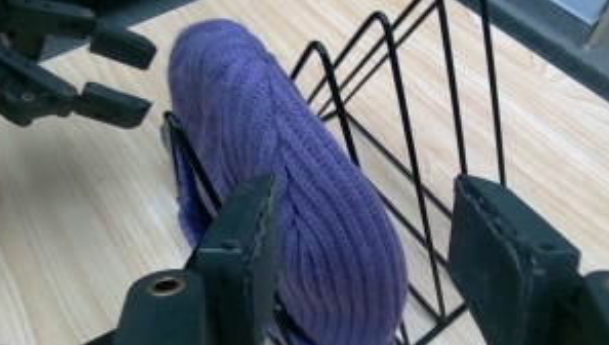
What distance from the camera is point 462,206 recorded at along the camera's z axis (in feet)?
0.305

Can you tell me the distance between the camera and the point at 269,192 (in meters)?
0.096

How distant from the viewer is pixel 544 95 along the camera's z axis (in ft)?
1.304

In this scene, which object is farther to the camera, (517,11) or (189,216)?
(517,11)

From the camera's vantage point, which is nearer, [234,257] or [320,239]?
[234,257]

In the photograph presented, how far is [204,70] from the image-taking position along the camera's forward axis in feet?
0.580

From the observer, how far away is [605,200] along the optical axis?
0.333m

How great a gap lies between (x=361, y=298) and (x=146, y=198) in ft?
0.744

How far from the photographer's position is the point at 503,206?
83mm

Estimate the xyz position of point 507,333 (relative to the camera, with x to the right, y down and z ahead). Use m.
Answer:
(0.035, 0.028, 0.075)

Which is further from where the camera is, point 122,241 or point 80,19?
point 122,241

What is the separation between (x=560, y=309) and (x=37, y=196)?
37.7cm

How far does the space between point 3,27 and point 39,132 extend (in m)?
0.134

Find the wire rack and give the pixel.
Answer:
(411,134)

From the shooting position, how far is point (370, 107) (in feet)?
1.295

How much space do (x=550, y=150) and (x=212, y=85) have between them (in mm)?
306

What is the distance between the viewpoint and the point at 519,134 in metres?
0.372

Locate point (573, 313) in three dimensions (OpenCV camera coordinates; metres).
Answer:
(0.041, 0.022, 0.066)
